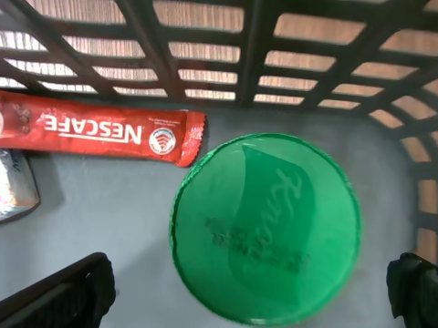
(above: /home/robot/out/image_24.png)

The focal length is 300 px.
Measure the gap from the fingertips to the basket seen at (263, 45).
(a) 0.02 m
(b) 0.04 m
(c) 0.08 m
c

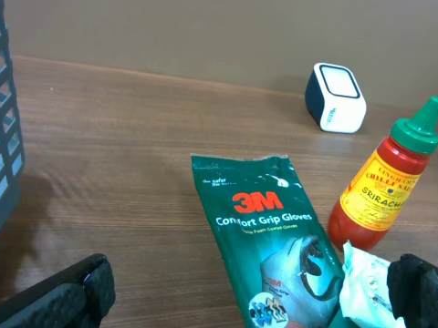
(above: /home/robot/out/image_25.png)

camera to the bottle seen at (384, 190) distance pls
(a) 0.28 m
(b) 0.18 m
a

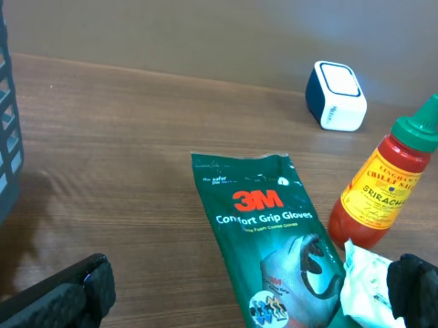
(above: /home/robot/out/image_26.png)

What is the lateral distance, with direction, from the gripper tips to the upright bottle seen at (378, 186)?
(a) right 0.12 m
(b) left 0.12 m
a

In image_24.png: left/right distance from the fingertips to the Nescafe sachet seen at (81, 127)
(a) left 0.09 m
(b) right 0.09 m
a

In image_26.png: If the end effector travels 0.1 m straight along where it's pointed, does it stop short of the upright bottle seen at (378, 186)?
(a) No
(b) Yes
b

